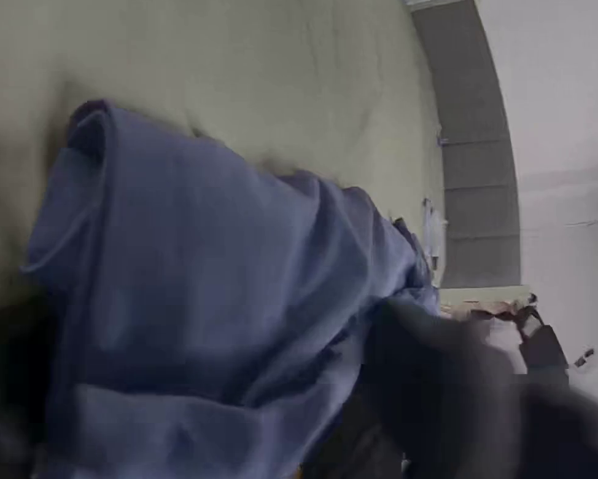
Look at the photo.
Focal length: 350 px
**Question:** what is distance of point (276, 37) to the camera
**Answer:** 0.191 m from the camera.

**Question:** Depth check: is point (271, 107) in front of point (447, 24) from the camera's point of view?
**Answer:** Yes

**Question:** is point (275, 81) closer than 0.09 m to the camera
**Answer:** No

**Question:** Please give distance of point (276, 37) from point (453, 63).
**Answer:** 1.241 m or so.

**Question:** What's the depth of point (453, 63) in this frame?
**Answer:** Somewhere near 1.142 m.

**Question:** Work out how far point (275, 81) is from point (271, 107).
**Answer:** That's roughly 0.020 m.

